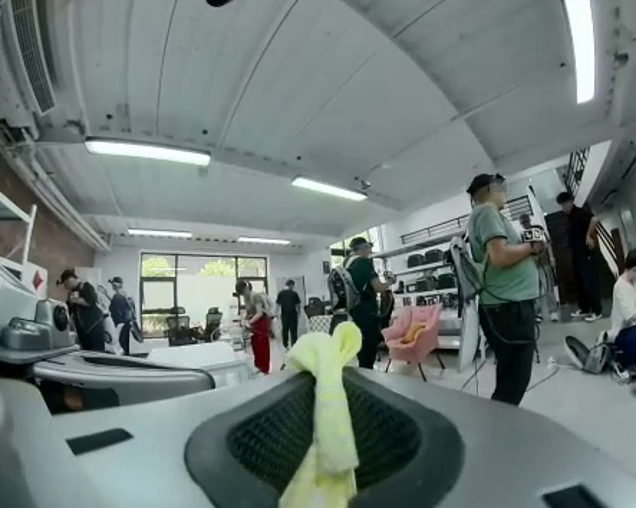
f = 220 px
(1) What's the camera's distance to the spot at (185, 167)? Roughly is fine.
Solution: 2.6 meters.
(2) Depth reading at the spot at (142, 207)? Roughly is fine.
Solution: 3.4 meters.
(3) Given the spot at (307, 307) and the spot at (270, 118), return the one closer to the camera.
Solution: The spot at (270, 118).
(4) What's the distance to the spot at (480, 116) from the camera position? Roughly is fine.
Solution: 2.0 meters.
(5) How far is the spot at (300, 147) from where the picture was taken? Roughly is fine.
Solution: 2.6 meters.
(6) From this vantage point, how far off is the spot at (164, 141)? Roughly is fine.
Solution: 2.0 meters.
